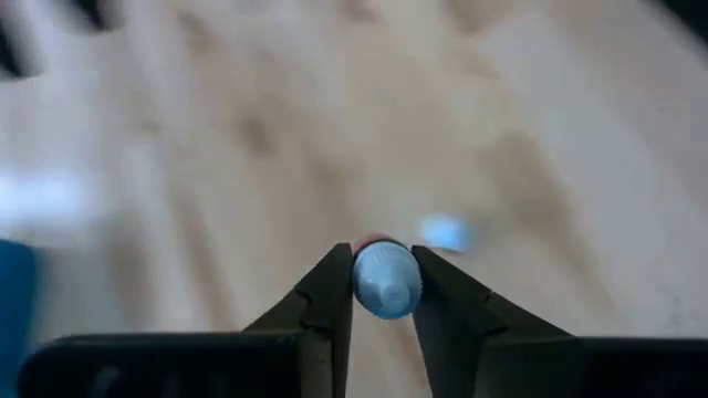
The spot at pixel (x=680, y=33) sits 21.2 cm from the camera.
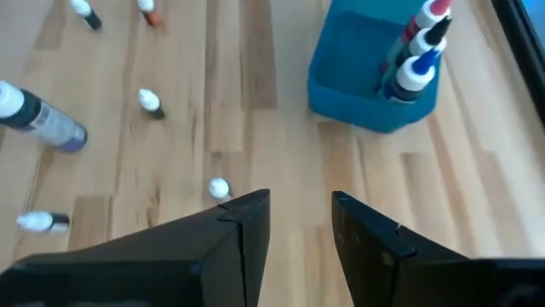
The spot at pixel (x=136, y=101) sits 32.1 cm from the camera.
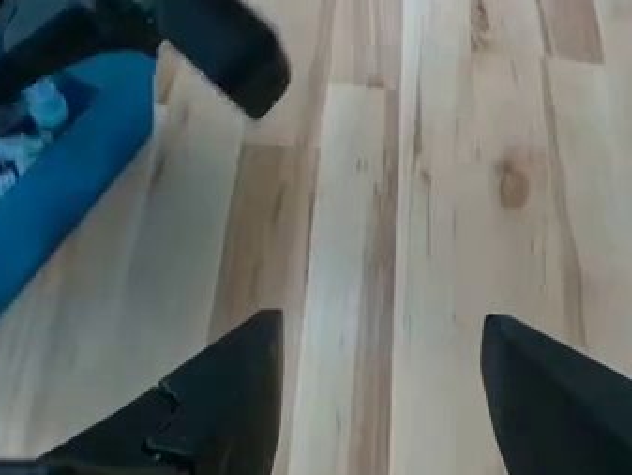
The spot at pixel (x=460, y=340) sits 30.2 cm from the camera.
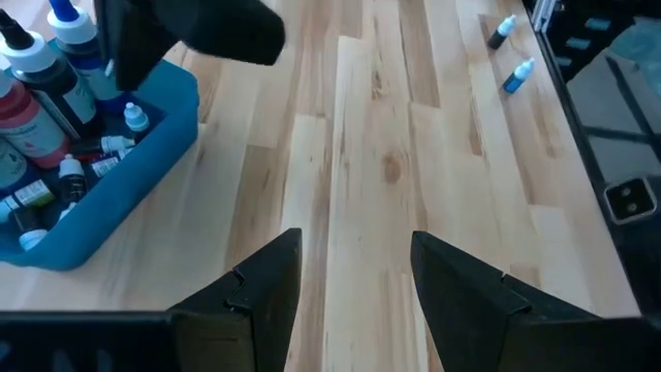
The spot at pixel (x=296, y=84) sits 40.2 cm from the camera.
